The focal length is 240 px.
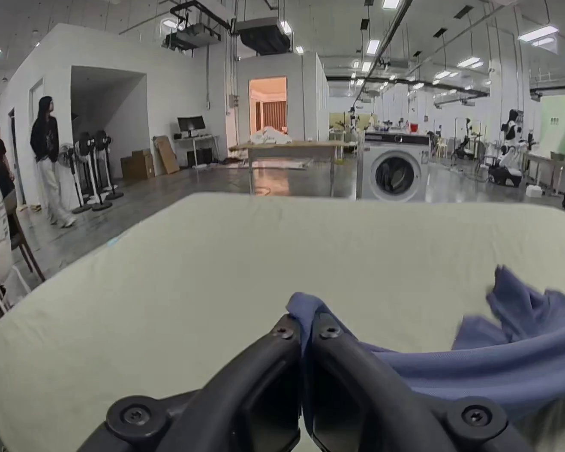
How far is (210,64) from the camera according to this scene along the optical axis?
5.46 m

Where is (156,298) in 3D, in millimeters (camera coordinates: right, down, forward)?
(-246, 142, 426)

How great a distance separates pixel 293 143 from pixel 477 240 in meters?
1.78

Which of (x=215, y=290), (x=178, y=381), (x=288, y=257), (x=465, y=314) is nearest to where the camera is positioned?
(x=178, y=381)

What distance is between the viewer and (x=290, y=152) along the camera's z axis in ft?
6.35

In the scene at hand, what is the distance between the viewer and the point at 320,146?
1.87 meters

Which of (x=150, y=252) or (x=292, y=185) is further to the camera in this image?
(x=292, y=185)

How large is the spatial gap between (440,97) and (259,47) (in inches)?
222.57

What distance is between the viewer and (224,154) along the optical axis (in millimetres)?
6345

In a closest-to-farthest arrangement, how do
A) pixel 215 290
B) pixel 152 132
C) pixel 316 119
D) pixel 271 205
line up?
1. pixel 215 290
2. pixel 271 205
3. pixel 152 132
4. pixel 316 119

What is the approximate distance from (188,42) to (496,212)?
6.87 meters

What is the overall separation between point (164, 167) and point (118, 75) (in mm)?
2311

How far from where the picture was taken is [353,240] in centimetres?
63.4

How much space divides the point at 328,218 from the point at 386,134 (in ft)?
4.50

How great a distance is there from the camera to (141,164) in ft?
14.93

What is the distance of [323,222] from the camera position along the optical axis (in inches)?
29.99

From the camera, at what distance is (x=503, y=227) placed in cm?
61.5

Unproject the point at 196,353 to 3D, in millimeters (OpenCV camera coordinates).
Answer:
(-129, 186, 314)

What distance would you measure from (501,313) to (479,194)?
3.72 metres

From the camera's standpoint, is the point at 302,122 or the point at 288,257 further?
the point at 302,122

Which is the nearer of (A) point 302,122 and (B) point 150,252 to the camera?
(B) point 150,252

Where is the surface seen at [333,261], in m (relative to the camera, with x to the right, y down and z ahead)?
(0.115, 0.083, 0.543)

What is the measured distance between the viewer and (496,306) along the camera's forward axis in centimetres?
30.7
